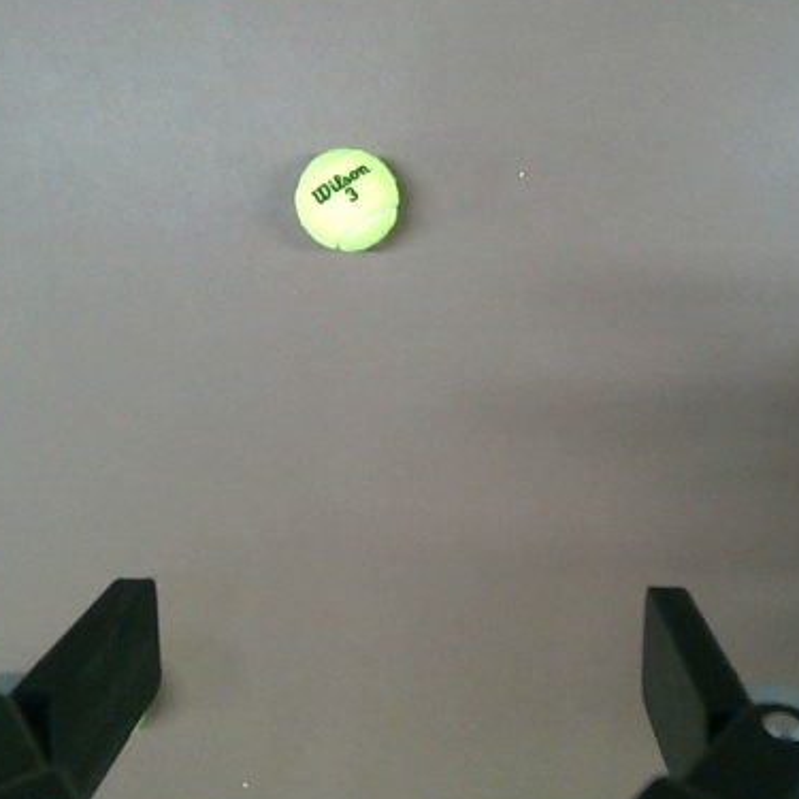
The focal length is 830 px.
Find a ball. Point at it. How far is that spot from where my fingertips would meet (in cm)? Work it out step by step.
Where the fingertips would meet: at (402, 632), depth ≈ 16.4 cm
Ball: at (346, 192), depth ≈ 53.0 cm
Forward = object depth − fingertip depth = 53.0 − 16.4 = 36.6 cm
Right of the fingertips ≈ -5.9 cm
Down from the fingertips ≈ -14.4 cm
Straight-line distance = √(forward² + right² + down²) = √(36.6² + (-5.9)² + (-14.4)²) = 39.8 cm
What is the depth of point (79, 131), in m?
0.582
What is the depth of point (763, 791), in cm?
9.2
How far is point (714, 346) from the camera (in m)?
0.611
